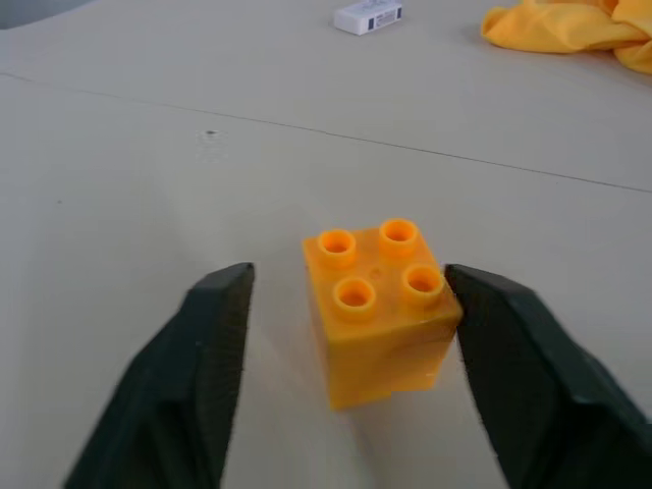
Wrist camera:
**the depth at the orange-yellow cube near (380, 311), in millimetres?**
92

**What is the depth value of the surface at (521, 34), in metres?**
0.294

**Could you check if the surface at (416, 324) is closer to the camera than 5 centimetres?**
no

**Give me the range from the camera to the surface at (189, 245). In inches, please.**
6.4

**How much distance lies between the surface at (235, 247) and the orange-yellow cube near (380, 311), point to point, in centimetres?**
8.4

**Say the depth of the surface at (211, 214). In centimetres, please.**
17.5

